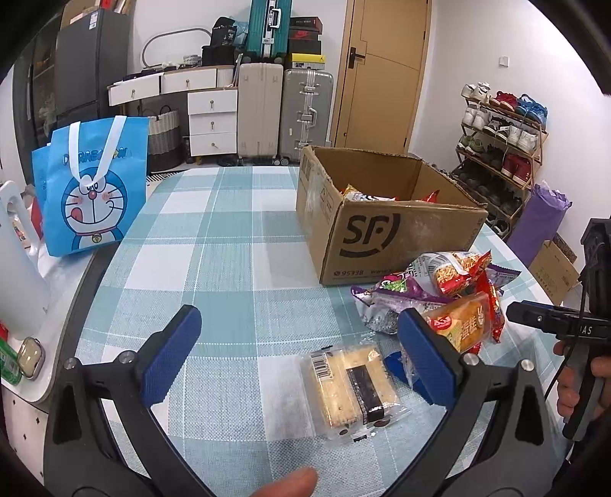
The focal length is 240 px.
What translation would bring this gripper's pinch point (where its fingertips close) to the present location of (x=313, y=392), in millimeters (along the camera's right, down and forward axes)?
(12, 88, 29)

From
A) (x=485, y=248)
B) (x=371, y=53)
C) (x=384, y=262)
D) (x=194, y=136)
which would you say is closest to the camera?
(x=384, y=262)

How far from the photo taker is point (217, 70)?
123.5cm

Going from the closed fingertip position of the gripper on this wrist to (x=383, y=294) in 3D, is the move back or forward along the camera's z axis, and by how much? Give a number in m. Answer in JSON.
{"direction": "forward", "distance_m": 0.039}

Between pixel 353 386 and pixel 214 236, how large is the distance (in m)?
0.245

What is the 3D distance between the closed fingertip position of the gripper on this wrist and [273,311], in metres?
0.100

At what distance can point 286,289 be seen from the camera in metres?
0.244

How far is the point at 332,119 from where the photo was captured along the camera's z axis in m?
2.107

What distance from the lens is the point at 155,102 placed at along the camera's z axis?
1539 mm

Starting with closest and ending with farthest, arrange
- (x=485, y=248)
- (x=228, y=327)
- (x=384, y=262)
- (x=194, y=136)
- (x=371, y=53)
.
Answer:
1. (x=228, y=327)
2. (x=384, y=262)
3. (x=485, y=248)
4. (x=194, y=136)
5. (x=371, y=53)

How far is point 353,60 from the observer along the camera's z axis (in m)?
1.725

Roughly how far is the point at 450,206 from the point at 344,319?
157 millimetres

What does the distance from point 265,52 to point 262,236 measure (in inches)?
62.62

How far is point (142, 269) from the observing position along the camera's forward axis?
23.7 cm

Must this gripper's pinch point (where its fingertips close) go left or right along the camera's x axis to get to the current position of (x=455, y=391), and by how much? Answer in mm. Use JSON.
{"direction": "right", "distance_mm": 51}

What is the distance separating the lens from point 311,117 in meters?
1.548

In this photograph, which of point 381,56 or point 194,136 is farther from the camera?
point 381,56

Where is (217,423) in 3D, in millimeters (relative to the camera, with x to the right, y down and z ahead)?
(-60, 138, 128)

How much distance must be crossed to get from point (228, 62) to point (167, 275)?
65.98 inches

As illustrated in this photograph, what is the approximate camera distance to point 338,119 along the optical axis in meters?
2.120

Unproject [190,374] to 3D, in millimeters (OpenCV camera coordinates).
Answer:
(-90, 112, 157)

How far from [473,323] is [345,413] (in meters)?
0.128

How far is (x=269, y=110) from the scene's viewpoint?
58.54 inches

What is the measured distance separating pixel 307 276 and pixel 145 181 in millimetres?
383

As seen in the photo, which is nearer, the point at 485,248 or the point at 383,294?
the point at 383,294

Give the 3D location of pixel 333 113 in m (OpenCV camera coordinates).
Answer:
(0.349, -1.233, 2.065)

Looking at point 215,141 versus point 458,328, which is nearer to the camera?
point 458,328
